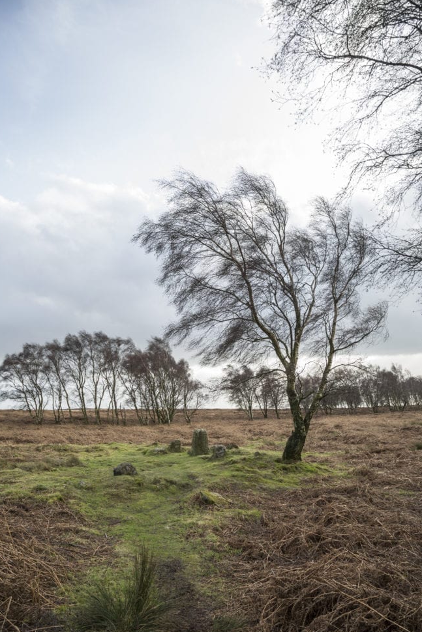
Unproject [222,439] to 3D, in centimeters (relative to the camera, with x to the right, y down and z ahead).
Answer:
(74, 768, 2206)

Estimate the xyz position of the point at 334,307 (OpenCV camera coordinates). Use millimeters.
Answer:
(4632, -311, 13182)

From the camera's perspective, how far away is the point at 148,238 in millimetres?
11653

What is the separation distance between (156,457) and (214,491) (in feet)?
21.5

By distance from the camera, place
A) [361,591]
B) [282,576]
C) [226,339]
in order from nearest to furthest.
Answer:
1. [361,591]
2. [282,576]
3. [226,339]

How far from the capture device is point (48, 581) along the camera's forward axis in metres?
4.06

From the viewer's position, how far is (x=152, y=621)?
10.7ft

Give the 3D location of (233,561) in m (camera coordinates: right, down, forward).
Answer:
(0.33, 3.49, 5.03)

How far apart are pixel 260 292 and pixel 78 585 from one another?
972 cm

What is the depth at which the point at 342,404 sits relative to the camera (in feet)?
232

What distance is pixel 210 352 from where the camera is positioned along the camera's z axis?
12273 millimetres

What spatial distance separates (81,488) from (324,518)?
237 inches

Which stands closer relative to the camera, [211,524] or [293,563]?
[293,563]

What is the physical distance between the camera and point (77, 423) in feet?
146

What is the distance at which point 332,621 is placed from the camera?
276cm

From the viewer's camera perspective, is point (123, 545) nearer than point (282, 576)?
No

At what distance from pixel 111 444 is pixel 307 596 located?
57.6 feet

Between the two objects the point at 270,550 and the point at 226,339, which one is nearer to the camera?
the point at 270,550

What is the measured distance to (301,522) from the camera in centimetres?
578

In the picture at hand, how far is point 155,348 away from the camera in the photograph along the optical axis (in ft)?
143

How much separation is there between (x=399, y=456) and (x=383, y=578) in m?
11.7

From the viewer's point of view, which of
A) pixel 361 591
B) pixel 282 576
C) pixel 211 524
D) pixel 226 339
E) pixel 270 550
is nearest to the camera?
pixel 361 591

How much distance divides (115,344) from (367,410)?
56.0 metres
